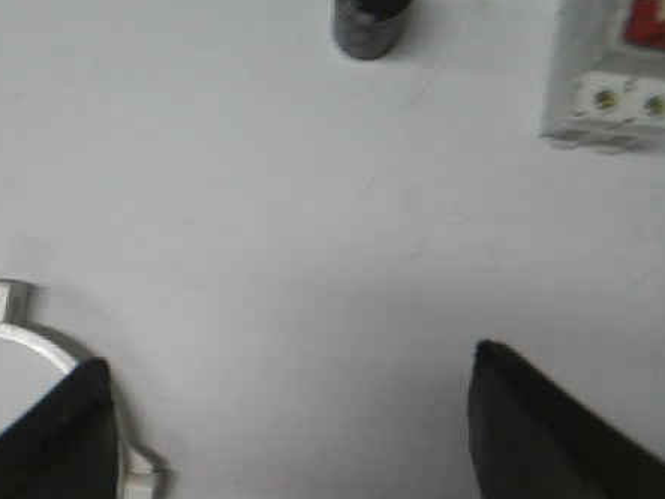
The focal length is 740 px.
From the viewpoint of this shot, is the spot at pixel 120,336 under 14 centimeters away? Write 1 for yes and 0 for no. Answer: 0
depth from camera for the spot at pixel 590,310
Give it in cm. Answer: 30.4 centimeters
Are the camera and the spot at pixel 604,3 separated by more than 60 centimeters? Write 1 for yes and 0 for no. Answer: 0
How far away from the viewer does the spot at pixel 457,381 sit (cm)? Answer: 30.0 centimeters
